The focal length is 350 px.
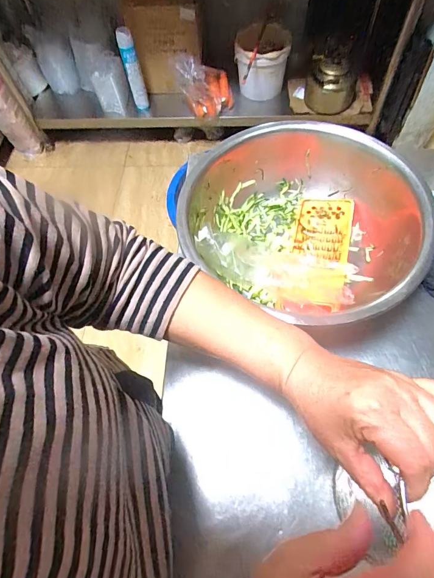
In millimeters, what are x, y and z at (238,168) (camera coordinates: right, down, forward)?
(35, -196, 569)

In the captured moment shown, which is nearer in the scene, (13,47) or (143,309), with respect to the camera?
(143,309)

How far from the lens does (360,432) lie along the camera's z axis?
23.3 cm

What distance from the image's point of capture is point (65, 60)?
1640mm

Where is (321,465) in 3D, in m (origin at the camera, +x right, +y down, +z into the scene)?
(0.129, 0.218, 0.444)

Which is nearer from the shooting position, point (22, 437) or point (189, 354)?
point (22, 437)

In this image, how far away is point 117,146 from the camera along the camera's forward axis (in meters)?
1.863

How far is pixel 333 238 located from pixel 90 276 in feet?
1.312

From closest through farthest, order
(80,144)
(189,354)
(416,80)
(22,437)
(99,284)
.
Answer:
1. (22,437)
2. (99,284)
3. (189,354)
4. (416,80)
5. (80,144)

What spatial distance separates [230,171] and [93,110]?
1578mm

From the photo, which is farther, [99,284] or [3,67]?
[3,67]

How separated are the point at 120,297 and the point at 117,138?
178.5cm

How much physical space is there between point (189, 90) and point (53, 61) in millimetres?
721

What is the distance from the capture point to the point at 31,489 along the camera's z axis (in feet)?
0.616

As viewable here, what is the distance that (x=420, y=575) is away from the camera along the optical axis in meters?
0.162

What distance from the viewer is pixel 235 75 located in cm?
160.6

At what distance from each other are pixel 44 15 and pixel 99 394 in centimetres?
188.4

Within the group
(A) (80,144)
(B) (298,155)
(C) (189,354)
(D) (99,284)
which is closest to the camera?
(D) (99,284)

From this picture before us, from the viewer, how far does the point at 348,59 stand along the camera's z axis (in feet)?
4.864

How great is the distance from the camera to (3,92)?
4.963 feet

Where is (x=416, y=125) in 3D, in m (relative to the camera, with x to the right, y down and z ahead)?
(0.870, -0.716, 1.517)

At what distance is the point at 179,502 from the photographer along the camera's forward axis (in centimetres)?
43.2

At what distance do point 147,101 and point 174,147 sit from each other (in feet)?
0.785
